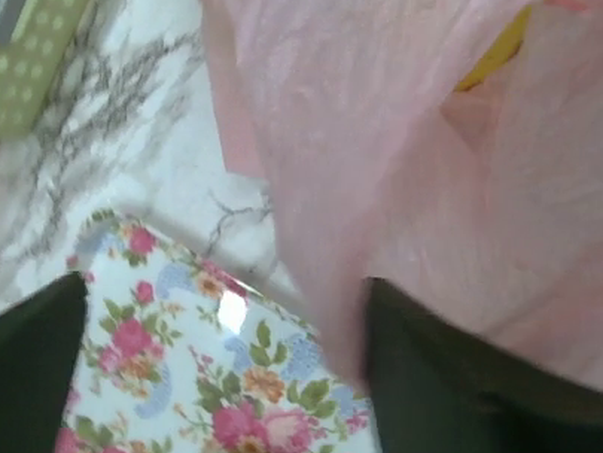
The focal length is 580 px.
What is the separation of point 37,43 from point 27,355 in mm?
263

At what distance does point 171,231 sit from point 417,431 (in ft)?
0.896

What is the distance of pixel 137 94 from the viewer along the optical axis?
0.332 metres

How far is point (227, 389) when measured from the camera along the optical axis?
341 millimetres

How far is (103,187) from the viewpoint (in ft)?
1.126

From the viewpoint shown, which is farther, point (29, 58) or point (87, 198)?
point (87, 198)

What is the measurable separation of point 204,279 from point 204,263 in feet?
0.062

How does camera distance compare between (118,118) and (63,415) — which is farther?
(118,118)

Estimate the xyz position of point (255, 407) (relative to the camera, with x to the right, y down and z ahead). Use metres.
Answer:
(-0.027, 0.105, 0.339)

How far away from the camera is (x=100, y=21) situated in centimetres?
33.0

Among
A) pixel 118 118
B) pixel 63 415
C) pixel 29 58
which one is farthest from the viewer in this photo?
pixel 118 118

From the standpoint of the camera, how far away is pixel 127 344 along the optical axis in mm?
349

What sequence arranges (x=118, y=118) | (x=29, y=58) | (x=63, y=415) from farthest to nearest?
(x=118, y=118) → (x=29, y=58) → (x=63, y=415)

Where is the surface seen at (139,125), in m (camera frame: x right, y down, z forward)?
(-0.095, -0.059, 0.334)

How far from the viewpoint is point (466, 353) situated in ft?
0.308

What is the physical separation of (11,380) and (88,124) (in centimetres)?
28.3

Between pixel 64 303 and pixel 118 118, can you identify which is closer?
pixel 64 303

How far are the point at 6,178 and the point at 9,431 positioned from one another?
1.025 ft

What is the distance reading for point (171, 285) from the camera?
1.114ft

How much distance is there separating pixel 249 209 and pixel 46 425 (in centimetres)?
23.6

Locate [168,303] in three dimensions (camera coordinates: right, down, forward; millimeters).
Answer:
(-79, 45, 341)

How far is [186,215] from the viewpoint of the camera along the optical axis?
0.336m

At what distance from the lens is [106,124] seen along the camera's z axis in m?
0.338
